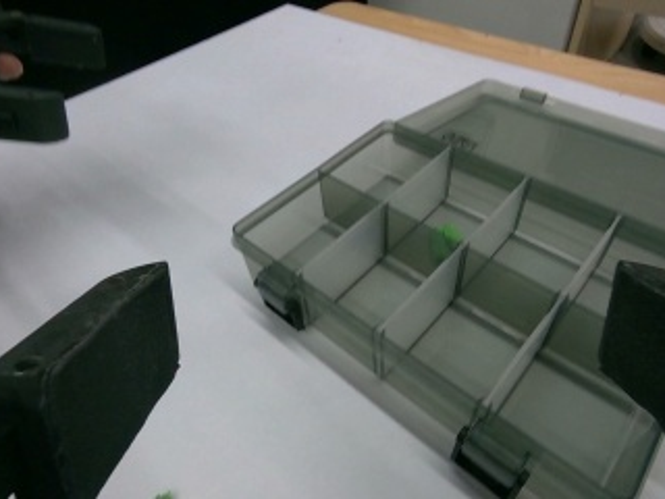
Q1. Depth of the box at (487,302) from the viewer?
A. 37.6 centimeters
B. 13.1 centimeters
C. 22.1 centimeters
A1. C

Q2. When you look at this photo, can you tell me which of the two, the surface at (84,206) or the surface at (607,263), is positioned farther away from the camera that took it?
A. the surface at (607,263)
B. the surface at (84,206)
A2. B

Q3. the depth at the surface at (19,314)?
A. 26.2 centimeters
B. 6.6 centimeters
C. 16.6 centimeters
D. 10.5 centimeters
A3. A

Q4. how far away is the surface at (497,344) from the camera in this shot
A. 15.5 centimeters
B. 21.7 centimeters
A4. B

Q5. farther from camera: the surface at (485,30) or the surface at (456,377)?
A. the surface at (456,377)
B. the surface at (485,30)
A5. B

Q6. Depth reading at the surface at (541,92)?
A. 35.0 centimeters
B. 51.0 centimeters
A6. A

